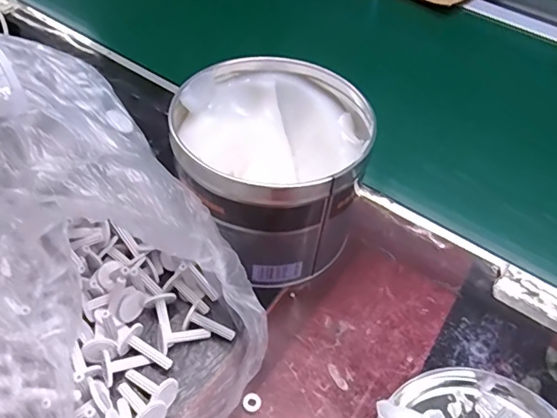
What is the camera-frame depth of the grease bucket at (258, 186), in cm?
33.9
